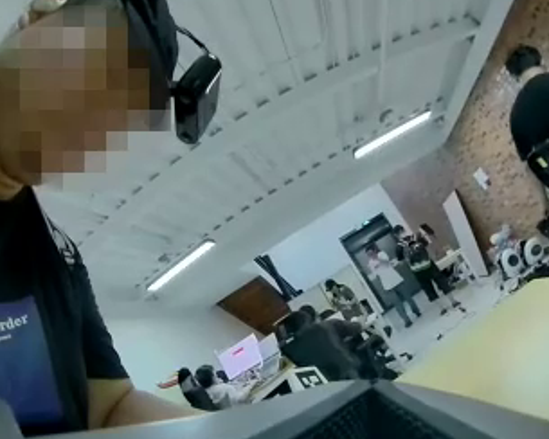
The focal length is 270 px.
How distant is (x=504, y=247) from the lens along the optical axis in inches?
123.81

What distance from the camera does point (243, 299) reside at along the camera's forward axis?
5910 mm

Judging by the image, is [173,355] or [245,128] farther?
[173,355]

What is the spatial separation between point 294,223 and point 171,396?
10.184 ft

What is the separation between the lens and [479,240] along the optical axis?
4205 millimetres

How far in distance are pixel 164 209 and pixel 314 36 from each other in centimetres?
247.3

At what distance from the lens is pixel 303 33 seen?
2068mm

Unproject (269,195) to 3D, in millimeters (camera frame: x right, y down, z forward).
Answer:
(-87, -371, 4278)

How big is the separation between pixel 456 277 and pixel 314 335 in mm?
4335

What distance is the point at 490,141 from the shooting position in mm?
2916

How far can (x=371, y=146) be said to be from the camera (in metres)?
3.29

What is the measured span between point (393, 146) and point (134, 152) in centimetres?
365.2

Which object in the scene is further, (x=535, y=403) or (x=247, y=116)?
(x=247, y=116)

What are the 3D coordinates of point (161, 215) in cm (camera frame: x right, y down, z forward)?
(-138.8, -6.7, 344.6)

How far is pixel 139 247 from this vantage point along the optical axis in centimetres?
378.1

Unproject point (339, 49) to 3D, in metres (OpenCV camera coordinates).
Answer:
(0.507, -1.607, 2.326)

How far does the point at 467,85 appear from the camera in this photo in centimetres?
284.1

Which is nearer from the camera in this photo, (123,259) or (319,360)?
(319,360)

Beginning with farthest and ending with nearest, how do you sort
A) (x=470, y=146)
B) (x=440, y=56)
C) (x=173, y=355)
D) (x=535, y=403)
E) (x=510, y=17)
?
(x=173, y=355), (x=470, y=146), (x=440, y=56), (x=510, y=17), (x=535, y=403)

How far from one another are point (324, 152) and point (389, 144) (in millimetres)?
1233

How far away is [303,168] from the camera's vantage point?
4006 millimetres

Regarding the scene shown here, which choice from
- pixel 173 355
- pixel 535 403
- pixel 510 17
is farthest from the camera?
pixel 173 355

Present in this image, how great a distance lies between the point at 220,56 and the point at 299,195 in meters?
2.70
